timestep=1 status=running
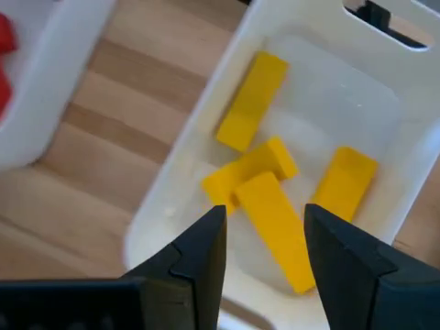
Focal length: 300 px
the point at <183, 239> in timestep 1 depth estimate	78 millimetres.
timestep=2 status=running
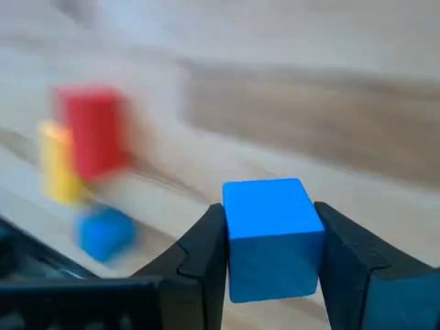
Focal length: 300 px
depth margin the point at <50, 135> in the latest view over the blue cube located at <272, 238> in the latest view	143 millimetres.
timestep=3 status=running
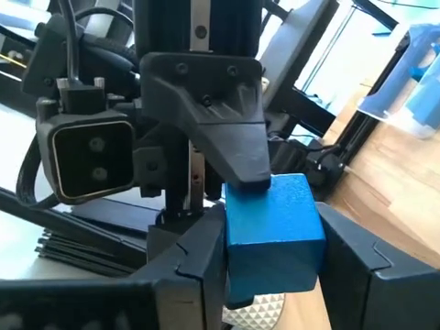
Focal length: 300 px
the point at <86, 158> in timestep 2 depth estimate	212 millimetres.
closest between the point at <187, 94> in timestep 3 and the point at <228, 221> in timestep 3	The point at <228, 221> in timestep 3.
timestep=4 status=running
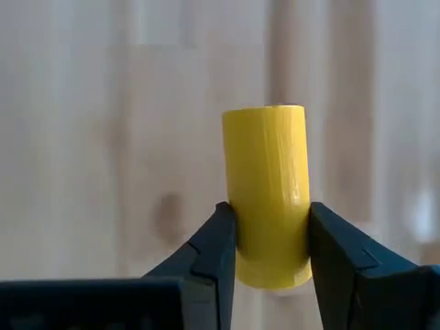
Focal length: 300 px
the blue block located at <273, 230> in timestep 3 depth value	87 millimetres.
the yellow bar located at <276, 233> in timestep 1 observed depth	211 millimetres.
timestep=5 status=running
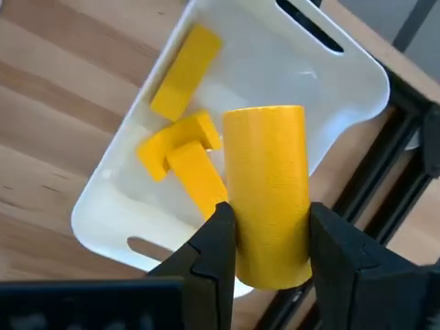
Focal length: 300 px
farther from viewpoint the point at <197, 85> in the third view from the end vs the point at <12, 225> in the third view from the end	The point at <12, 225> in the third view from the end.
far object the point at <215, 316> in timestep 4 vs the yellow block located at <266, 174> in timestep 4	The yellow block located at <266, 174> in timestep 4.
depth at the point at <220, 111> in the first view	230 millimetres.
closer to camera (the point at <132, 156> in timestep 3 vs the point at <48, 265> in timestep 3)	The point at <132, 156> in timestep 3.
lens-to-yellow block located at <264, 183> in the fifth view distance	90 millimetres.
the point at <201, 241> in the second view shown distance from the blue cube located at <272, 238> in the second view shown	21 millimetres.
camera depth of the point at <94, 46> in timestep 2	214 millimetres.
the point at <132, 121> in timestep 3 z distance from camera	161 millimetres.
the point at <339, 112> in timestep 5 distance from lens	237 millimetres.
